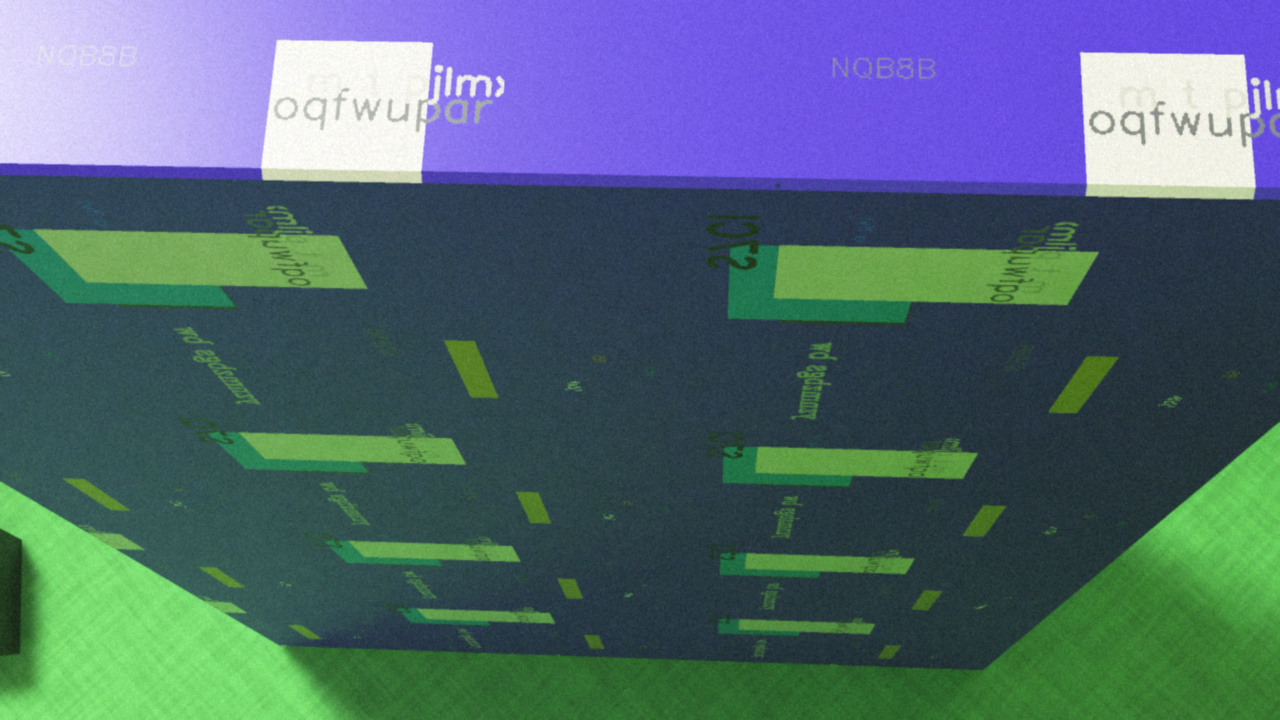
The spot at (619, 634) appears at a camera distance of 39.0 centimetres.
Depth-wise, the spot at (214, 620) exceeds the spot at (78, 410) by 21.7 centimetres.
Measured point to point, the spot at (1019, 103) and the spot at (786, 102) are 2.1 centimetres apart.
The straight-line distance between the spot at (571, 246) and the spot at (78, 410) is 9.6 centimetres.
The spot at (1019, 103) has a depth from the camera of 14.4 centimetres.
